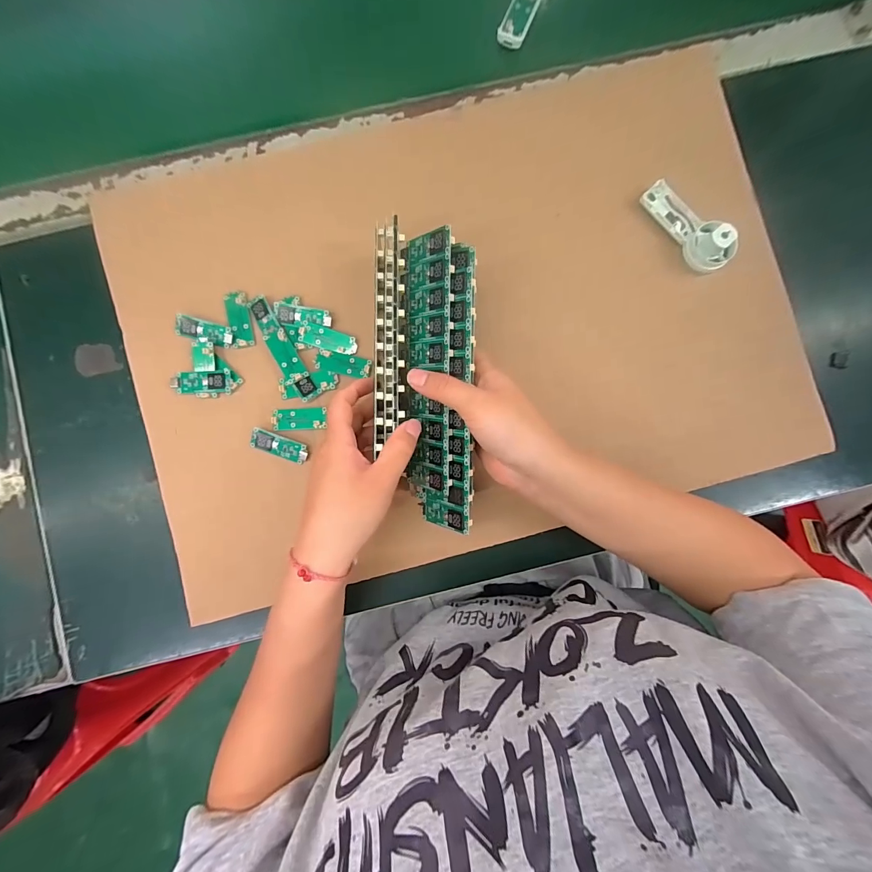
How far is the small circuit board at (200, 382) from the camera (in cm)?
33.5
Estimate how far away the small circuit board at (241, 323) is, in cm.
34.0
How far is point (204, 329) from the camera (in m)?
0.33
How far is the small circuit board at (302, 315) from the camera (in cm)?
33.8
